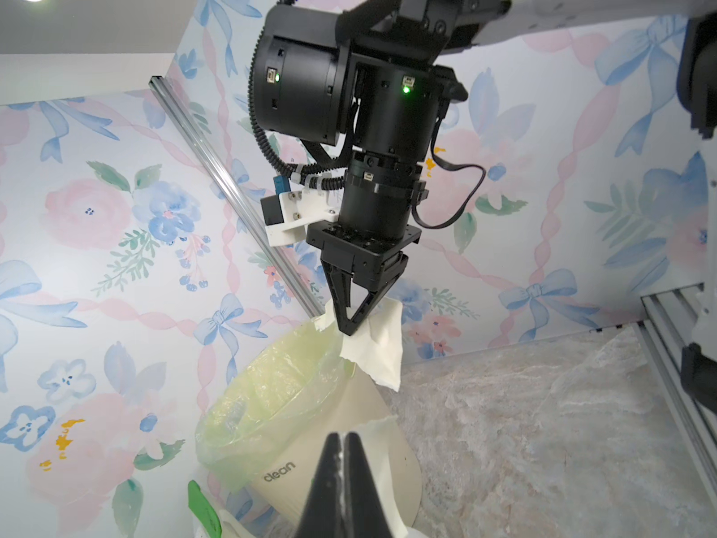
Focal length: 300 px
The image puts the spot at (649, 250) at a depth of 54.9cm.
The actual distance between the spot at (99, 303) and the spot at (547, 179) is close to 86.3cm.
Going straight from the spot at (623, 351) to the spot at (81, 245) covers 100.4cm.
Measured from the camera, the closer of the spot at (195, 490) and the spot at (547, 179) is the spot at (195, 490).
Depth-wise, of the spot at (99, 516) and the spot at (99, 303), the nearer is the spot at (99, 516).
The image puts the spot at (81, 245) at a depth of 56.6cm.
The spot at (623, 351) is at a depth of 52.5cm.
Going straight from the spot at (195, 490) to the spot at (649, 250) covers 80.2cm.
